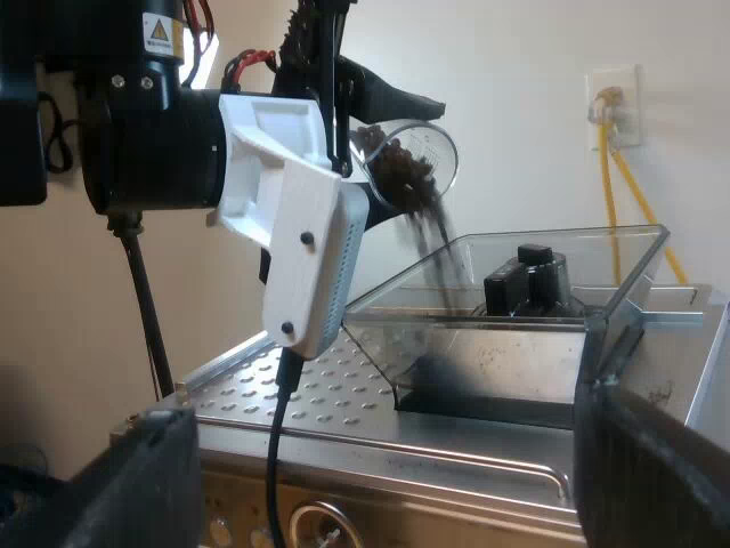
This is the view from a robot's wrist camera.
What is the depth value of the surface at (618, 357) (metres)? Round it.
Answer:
0.36 meters.
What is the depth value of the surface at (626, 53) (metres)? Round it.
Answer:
1.04 meters.
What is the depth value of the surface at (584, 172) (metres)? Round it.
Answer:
1.11 meters.
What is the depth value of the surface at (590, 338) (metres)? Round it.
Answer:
0.29 meters.
